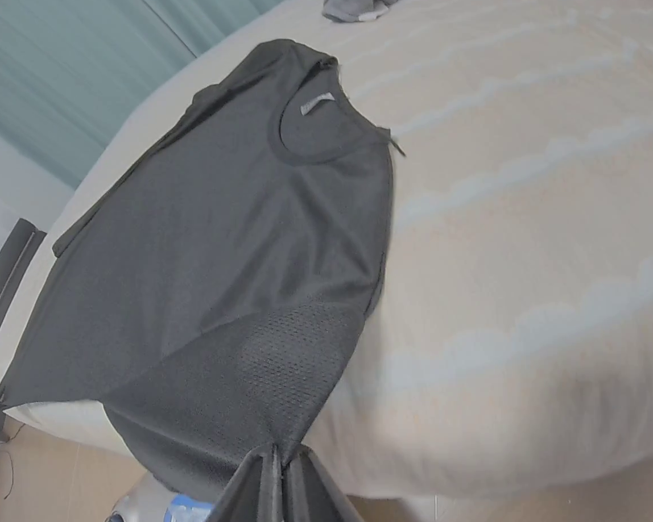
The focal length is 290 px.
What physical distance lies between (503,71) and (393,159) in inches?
4.61

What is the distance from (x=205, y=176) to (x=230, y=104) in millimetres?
170

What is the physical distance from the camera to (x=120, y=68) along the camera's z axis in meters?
1.323

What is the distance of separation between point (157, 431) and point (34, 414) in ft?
0.970

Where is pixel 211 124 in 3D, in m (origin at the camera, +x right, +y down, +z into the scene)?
(-0.149, -0.190, 0.364)

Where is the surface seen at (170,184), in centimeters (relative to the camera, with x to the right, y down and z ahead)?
(-17.6, -9.3, 30.6)

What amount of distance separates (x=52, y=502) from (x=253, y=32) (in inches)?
74.06

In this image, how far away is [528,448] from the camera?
0.086 meters

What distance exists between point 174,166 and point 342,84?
221 mm

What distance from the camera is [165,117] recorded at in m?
0.590

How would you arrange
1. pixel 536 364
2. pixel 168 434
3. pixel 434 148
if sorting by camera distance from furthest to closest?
pixel 434 148 → pixel 168 434 → pixel 536 364

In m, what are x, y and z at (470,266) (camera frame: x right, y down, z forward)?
(0.062, 0.001, 0.123)

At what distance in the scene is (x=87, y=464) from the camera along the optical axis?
2.168ft

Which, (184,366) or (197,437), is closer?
(197,437)

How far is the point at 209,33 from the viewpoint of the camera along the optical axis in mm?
1273

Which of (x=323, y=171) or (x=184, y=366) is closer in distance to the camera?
(x=184, y=366)

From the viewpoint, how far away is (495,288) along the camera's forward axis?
11.3 cm

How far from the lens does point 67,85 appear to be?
130.9cm

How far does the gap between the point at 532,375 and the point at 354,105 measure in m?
0.224

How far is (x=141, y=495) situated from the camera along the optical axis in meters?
0.279

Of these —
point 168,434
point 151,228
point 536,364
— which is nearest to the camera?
point 536,364

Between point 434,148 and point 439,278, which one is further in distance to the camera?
point 434,148

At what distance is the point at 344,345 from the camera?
0.365ft
